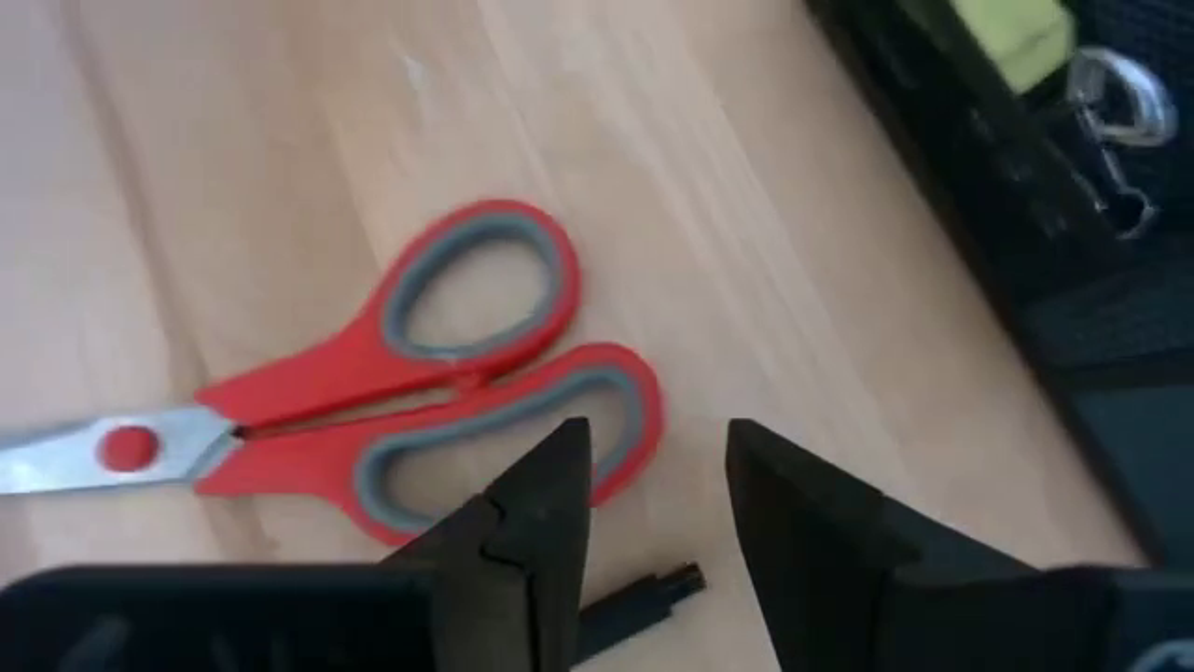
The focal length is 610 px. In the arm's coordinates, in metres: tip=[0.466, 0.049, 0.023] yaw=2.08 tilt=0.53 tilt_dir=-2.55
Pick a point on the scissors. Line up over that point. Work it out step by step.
Scissors: pixel (217, 441)
Going straight down, the gripper lands at: (653, 441)
Gap right in the image ≈ -0.098 m
Gap up in the image ≈ -0.001 m
Image right, in the arm's axes = (cos(yaw), sin(yaw)) = (cos(2.08), sin(2.08)) = (-0.487, 0.873)
Image up, in the arm's axes = (-sin(yaw), cos(yaw)) = (-0.873, -0.487)
Move = gap right · image right + gap up · image up = -0.098 · (-0.487, 0.873) + (-0.001) · (-0.873, -0.487) = (0.049, -0.085) m
New position = tip + move = (0.466, 0.049) + (0.049, -0.085) = (0.515, -0.036) m
Distance to move = √(0.049² + (-0.085)²) = 0.098 m
Lined up before moving (within 0.02 m)? 0.098 ≥ 0.02, so no
